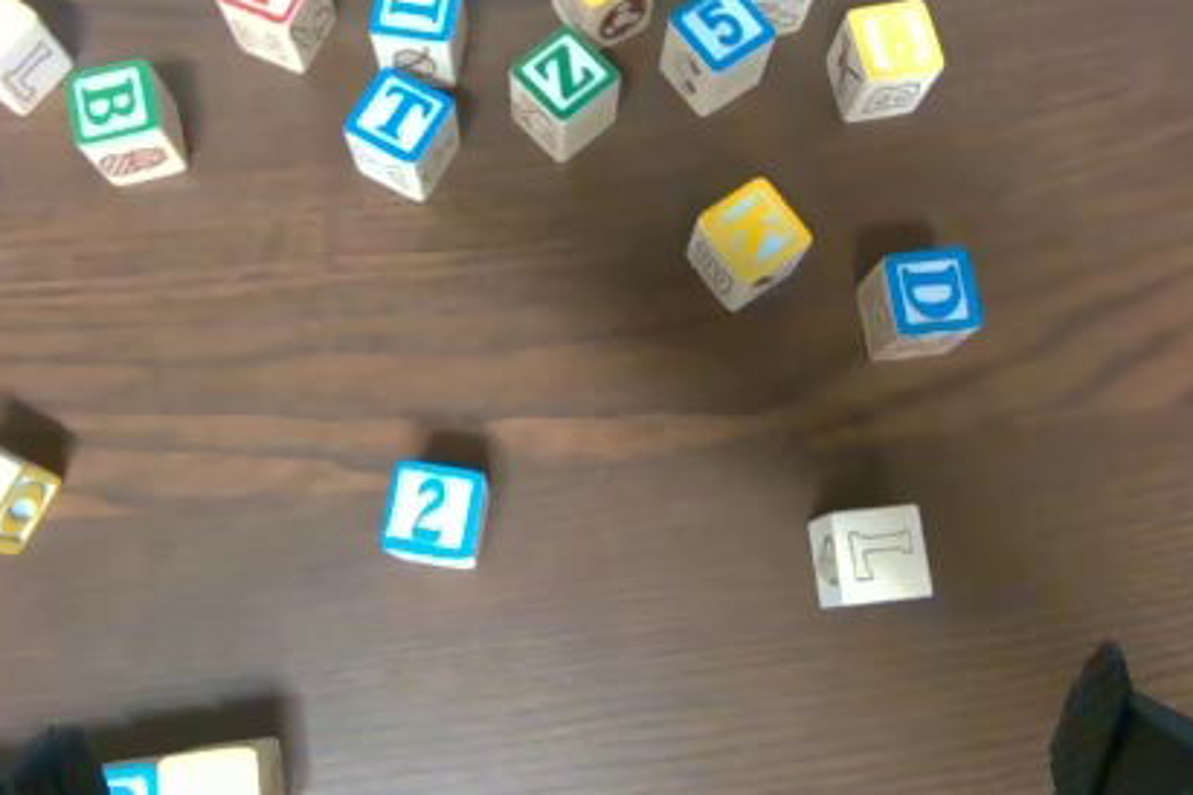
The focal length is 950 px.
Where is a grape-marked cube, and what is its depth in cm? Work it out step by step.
Position in the image: (402, 129)
Opposite edges: (379, 181), (427, 85)
Size in the image = √((427 − 379)² + (181 − 85)²) = 107 px
Physical size ≈ 3.8 cm
Depth = focal length × physical size ÷ size in the image = 950 × 3.8 ÷ 107 = 33.7 cm
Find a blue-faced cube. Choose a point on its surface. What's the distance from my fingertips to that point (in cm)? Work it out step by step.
Where the fingertips would meet: pixel (561, 791), depth ≈ 9.5 cm
Blue-faced cube: pixel (718, 44), depth ≈ 34.1 cm
Forward = object depth − fingertip depth = 34.1 − 9.5 = 24.6 cm
Right of the fingertips ≈ 5.7 cm
Down from the fingertips ≈ -18.0 cm
Total distance = √(forward² + right² + down²) = √(24.6² + 5.7² + (-18.0)²) = 31.0 cm
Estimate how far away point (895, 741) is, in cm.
32.0
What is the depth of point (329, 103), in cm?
36.7
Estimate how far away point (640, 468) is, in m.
0.339
